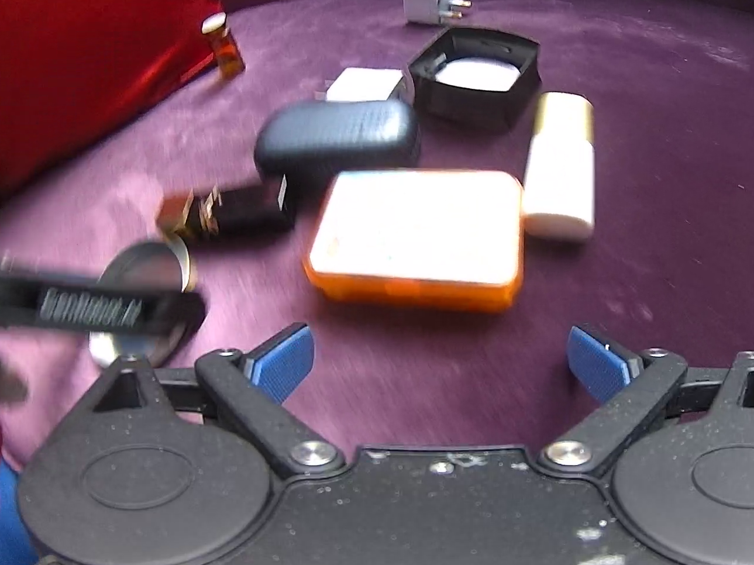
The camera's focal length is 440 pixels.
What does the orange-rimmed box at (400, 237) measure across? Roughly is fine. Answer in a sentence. The physical width of the orange-rimmed box at (400, 237) comes out to 57 millimeters.
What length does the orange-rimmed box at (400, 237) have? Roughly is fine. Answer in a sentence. Physically, the orange-rimmed box at (400, 237) is about 82 millimeters in length.
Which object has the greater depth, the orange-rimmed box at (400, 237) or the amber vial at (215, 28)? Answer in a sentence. Measured from the camera, the farther of the orange-rimmed box at (400, 237) and the amber vial at (215, 28) is the amber vial.
